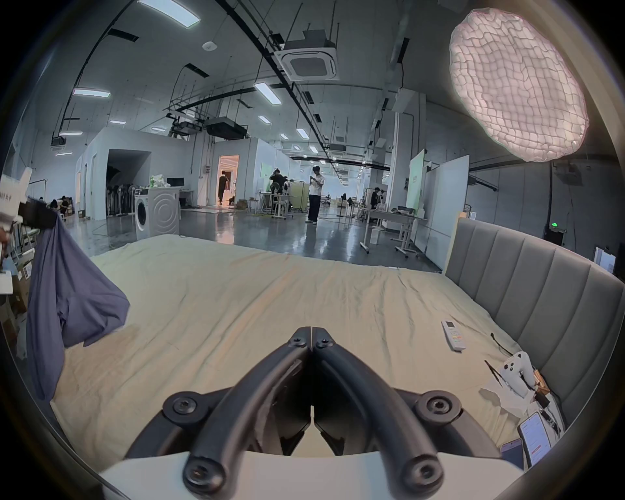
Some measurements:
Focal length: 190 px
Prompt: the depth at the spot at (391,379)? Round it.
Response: 30 centimeters

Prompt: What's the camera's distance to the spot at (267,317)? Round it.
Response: 47 centimeters

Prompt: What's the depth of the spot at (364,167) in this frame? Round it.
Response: 637 centimeters

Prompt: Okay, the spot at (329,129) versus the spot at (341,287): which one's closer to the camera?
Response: The spot at (341,287)

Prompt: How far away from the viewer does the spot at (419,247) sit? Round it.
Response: 345 centimeters

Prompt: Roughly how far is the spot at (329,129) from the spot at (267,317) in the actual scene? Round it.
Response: 841 centimeters

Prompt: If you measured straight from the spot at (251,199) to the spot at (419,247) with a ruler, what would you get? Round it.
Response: 552 centimeters

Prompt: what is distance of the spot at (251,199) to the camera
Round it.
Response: 626 centimeters

